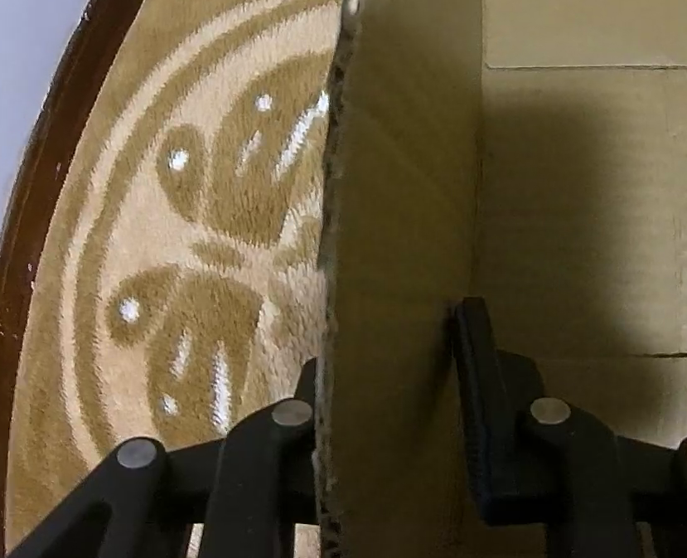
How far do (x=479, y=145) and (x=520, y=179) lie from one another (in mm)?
18

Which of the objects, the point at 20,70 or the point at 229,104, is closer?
the point at 229,104

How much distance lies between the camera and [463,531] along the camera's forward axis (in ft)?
0.482

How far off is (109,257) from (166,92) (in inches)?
3.59

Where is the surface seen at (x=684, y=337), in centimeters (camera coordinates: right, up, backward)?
(10.4, -2.3, -13.4)

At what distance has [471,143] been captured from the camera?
0.146 meters

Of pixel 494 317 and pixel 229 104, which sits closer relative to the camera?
pixel 494 317

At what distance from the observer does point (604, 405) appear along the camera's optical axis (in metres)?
0.140

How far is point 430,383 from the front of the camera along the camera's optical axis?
0.108 meters

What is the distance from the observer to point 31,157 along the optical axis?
0.877 meters

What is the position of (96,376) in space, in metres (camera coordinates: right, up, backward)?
(-0.128, -0.055, -0.242)

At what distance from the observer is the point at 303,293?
0.188 metres

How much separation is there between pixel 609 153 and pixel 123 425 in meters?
0.242

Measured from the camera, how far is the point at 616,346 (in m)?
0.142

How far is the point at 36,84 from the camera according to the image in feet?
2.761

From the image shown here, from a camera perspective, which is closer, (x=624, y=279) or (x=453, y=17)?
(x=453, y=17)

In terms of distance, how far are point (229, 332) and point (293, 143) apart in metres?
0.083

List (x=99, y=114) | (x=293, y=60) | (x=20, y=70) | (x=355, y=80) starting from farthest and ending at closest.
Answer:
(x=20, y=70) > (x=99, y=114) > (x=293, y=60) > (x=355, y=80)

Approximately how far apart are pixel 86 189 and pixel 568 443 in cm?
27.7

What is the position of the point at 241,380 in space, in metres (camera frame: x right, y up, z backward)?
(-0.042, -0.042, -0.205)

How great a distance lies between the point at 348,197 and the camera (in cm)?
6.9

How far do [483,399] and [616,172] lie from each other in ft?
0.343

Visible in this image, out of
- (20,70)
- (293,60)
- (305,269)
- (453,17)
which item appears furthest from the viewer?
(20,70)
